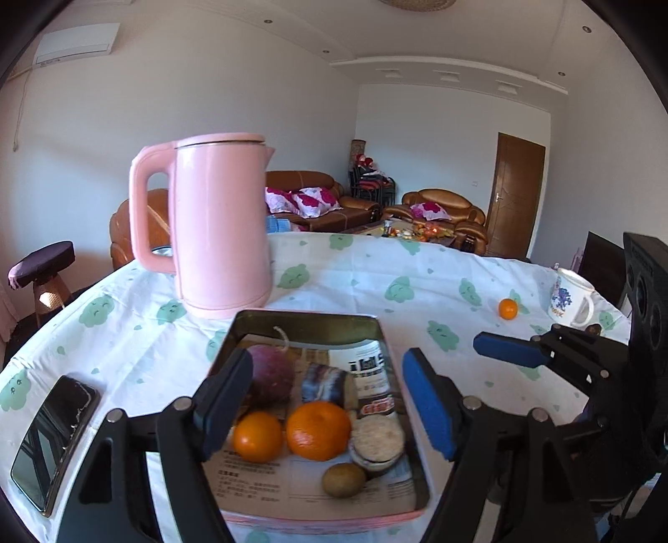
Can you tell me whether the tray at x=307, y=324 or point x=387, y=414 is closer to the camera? Point x=387, y=414.
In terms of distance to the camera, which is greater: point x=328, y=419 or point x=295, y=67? Point x=295, y=67.
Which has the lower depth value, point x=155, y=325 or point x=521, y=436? Point x=521, y=436.
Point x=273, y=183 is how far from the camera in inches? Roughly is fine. 106 inches.
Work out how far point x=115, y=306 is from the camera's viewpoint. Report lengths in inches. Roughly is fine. 10 inches.
